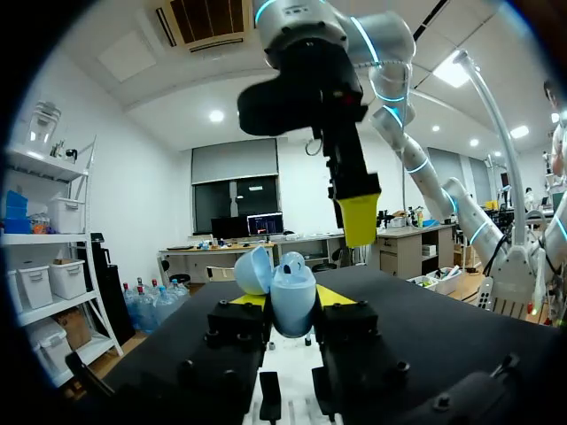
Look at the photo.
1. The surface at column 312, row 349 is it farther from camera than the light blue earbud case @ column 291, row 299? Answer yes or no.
Yes.
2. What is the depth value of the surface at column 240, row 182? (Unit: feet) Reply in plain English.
Looks like 10.3 feet.
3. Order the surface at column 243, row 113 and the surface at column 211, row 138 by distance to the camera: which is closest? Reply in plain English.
Should be the surface at column 243, row 113.
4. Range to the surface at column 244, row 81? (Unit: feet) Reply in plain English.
Depth: 4.9 feet.
